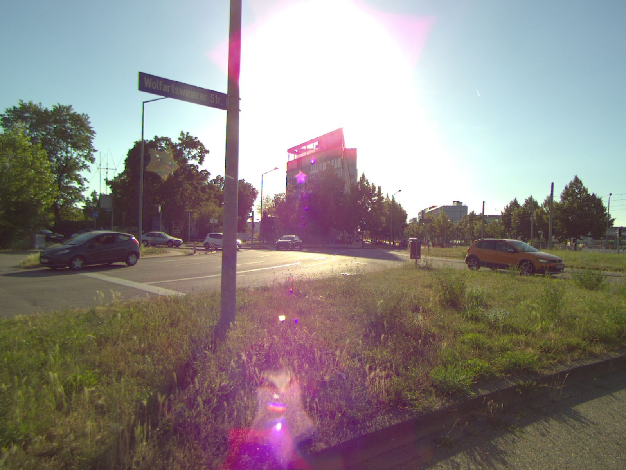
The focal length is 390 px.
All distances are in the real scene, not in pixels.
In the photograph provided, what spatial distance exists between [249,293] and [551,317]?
15.2 feet

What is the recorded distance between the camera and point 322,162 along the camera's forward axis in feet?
211

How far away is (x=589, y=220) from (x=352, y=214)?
4835 cm

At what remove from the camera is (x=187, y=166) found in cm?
5192

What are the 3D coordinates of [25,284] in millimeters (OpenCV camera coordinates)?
(-6731, 1119, 8792)

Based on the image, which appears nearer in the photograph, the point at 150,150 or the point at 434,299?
the point at 434,299

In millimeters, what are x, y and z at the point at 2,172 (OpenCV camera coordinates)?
(-19001, -3653, 23017)

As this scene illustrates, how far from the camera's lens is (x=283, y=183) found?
57.2m

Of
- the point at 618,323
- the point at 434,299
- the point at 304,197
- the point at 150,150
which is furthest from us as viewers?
the point at 304,197

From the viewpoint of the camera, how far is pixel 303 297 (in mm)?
6070

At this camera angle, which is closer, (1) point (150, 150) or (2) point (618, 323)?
(2) point (618, 323)

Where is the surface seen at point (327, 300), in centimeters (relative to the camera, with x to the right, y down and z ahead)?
(23, 103, 628)

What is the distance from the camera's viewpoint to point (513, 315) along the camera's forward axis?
5765 millimetres

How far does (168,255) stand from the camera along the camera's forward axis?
2010 centimetres

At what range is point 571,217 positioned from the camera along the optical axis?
76797mm

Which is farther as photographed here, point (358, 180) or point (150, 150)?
point (358, 180)

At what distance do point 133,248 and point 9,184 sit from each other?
12284 millimetres

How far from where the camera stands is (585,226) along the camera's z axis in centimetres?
7853

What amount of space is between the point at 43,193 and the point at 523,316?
30191mm

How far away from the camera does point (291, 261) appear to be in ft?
59.1

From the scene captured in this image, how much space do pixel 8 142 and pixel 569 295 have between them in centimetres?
2997

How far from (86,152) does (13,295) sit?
6672 cm

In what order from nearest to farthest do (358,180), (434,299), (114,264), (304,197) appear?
(434,299), (114,264), (304,197), (358,180)
